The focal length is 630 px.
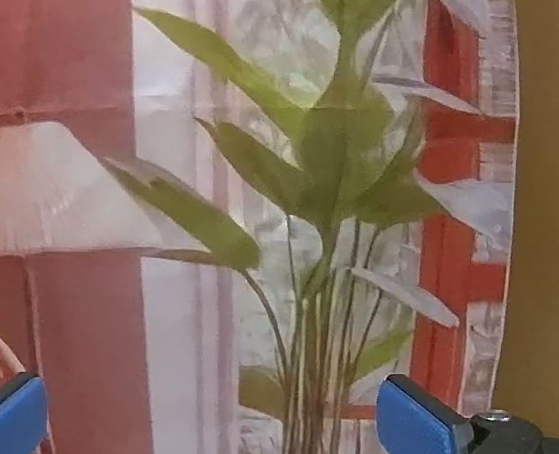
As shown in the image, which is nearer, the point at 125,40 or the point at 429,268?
the point at 125,40

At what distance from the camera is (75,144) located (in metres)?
0.546

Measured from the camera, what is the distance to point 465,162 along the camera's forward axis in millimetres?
637

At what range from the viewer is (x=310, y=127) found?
0.595 m

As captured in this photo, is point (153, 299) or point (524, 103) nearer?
point (153, 299)

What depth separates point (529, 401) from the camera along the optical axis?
748 millimetres

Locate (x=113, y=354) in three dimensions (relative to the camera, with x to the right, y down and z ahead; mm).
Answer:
(-167, 130, 612)

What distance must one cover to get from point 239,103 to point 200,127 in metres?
0.043

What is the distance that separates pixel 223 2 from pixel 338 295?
12.29 inches

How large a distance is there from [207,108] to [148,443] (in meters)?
0.369

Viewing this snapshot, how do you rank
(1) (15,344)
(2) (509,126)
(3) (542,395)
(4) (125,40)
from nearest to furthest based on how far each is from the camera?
(4) (125,40) < (1) (15,344) < (2) (509,126) < (3) (542,395)

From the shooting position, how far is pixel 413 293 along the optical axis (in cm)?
66.0

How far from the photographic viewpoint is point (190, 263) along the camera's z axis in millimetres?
601

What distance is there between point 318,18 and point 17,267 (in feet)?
1.228

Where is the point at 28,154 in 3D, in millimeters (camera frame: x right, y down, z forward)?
(-228, -67, 538)

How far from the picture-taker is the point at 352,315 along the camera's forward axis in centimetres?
65.1

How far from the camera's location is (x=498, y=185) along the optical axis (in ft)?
2.136

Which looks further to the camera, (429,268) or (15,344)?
(429,268)

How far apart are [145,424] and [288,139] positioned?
0.339 metres

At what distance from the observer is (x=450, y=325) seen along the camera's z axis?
26.68 inches

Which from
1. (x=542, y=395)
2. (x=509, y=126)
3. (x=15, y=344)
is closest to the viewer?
(x=15, y=344)

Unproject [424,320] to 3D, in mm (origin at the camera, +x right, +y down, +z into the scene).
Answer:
(160, 101, 670)

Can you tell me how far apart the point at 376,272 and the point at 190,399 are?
0.778 ft
